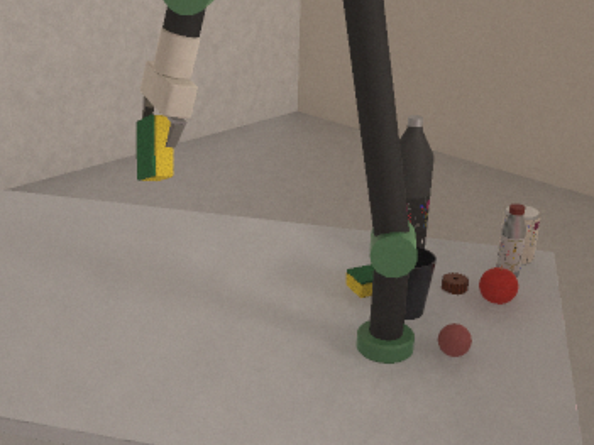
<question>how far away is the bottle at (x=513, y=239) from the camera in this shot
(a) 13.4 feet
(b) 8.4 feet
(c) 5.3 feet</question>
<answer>(c) 5.3 feet</answer>
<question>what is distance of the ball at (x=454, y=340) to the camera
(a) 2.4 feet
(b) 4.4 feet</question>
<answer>(b) 4.4 feet</answer>
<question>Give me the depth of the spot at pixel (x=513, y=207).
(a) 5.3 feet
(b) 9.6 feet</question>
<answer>(a) 5.3 feet</answer>
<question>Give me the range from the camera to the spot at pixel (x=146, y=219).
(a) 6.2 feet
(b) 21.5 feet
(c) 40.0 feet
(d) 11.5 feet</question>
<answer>(a) 6.2 feet</answer>
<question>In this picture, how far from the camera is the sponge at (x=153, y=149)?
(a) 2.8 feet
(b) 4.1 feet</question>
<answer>(b) 4.1 feet</answer>
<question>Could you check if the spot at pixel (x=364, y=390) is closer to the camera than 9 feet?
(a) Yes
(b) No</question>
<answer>(a) Yes</answer>
